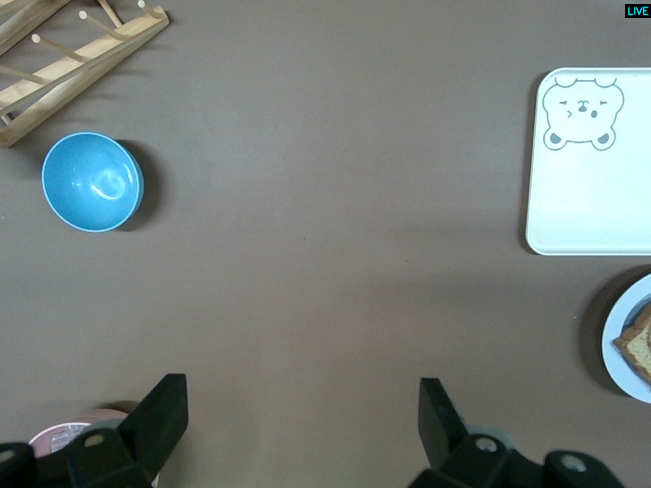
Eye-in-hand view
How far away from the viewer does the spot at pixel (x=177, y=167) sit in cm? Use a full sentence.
From where the picture was taken, the spot at pixel (x=177, y=167) is about 58.0 centimetres away.
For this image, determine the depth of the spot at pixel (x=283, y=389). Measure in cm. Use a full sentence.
Measured from the camera, the spot at pixel (x=283, y=389) is 63.4 centimetres away.
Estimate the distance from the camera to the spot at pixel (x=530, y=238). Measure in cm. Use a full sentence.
The distance between the lens and the spot at pixel (x=530, y=238) is 58.9 centimetres.
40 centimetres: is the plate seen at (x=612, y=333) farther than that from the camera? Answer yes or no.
Yes
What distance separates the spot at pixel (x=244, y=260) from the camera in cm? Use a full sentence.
From where the picture was taken, the spot at pixel (x=244, y=260) is about 60.2 centimetres away.
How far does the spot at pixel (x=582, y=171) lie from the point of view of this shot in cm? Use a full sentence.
In camera coordinates, the spot at pixel (x=582, y=171) has a depth of 57.6 centimetres.
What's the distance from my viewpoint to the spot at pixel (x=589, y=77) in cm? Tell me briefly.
The depth of the spot at pixel (x=589, y=77) is 55.6 centimetres.
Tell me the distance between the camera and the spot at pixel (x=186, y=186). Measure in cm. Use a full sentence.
Seen from the camera, the spot at pixel (x=186, y=186) lies at a depth of 58.5 centimetres.
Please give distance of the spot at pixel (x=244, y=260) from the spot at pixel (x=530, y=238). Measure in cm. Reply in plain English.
Straight-line distance, the spot at pixel (x=244, y=260) to the spot at pixel (x=530, y=238): 43.2 centimetres.
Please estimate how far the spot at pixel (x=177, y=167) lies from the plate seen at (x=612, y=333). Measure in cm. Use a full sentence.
The distance from the spot at pixel (x=177, y=167) to the plate seen at (x=612, y=333) is 69.6 centimetres.
